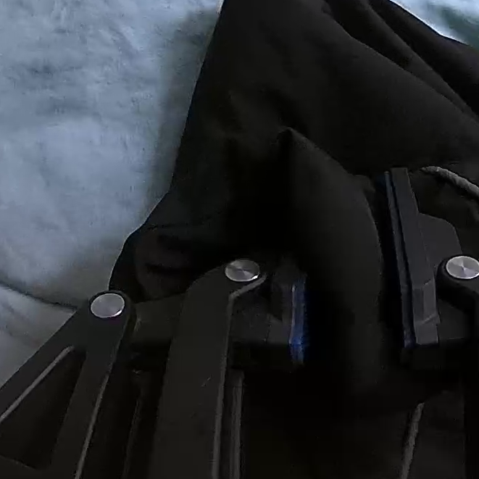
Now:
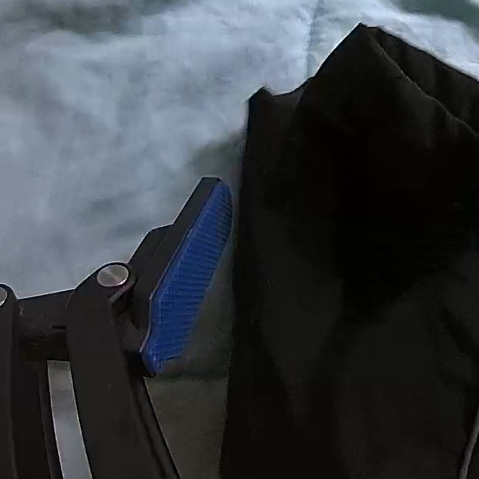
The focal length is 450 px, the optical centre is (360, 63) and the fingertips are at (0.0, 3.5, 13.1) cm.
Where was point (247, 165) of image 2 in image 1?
[208, 58]
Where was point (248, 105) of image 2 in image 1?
out of view
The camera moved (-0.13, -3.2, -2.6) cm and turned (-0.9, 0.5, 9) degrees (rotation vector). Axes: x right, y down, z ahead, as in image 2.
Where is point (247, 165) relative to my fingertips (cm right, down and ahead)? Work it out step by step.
In image 1: (208, 58)
Lens distortion: small
Corrected for the turn = (208, 58) rotated by (0.9, -0.5, -9) degrees = (204, 75)
Shift in y = 75 - 165 = -90 px
Pixels from centre = 75 - 63 = 12 px
Depth = (focal length * move down - pixels from centre * move ahead) / shift = (450 * (-3.2) - 12 * (-2.6)) / (-90) = (-1440 - (-31.2)) / (-90) = -1408.8 / (-90) = 15.7 cm
Right of the camera ≈ -4.1 cm
Down from the camera ≈ 3.7 cm
From the fingertips = (right, down, depth) - fingertips = (-4.1, 3.7, 15.7) - (0.0, 3.5, 13.1) = (-4.1, 0.2, 2.6) cm
Would closing now pinch that exact spot? no
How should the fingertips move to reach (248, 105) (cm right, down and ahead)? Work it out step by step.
In image 1: out of view, so can't triangulate
Depth ≈ 15.8 cm
Right of the camera = (x - centre x) * depth / focal length = (248 - 360) * 15.8 / 450 = -3.9 cm
Down from the camera = (y - centre y) * depth / focal length = (105 - 63) * 15.8 / 450 = 1.5 cm
From the fingertips = (right, down, depth) - fingertips = (-3.9, 1.5, 15.8) - (0.0, 3.5, 13.1) = (-3.9, -2.0, 2.7) cm
Would closing now pinch that exact spot? no
